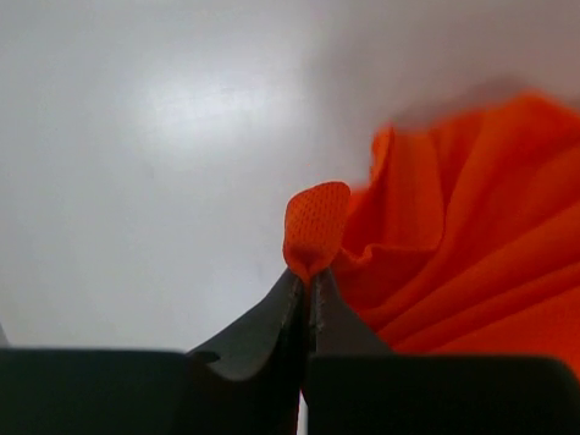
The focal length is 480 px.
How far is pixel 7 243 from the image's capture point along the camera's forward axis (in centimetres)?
37.3

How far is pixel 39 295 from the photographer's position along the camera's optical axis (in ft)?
1.262

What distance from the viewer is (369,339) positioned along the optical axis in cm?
8.6

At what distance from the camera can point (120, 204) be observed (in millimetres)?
352

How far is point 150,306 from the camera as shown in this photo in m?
0.377

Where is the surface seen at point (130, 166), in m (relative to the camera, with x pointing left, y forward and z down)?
(0.110, 0.342, -0.035)

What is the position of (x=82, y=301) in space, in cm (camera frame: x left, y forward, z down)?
(15.9, 38.3, 6.4)

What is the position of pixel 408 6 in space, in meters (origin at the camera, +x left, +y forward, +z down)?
(-0.073, 0.287, -0.130)

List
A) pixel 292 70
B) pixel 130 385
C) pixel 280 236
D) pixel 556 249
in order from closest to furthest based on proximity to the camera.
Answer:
pixel 130 385, pixel 556 249, pixel 292 70, pixel 280 236

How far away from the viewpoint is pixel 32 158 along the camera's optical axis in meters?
0.347

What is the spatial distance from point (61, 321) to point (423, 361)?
410 millimetres

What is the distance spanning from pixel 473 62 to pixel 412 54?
39 mm

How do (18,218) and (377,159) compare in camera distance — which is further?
(18,218)

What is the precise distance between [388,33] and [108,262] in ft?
0.844

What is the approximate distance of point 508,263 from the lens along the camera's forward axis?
277 millimetres

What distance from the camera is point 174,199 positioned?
0.346 metres

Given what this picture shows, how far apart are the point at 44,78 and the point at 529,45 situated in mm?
314

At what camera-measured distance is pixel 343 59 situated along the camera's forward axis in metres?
0.301

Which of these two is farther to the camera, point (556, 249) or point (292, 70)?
point (292, 70)

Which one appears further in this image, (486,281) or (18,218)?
(18,218)

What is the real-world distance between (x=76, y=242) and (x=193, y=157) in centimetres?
11.4

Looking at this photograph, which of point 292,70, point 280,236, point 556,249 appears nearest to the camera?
point 556,249

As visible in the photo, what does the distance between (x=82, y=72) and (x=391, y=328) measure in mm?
258
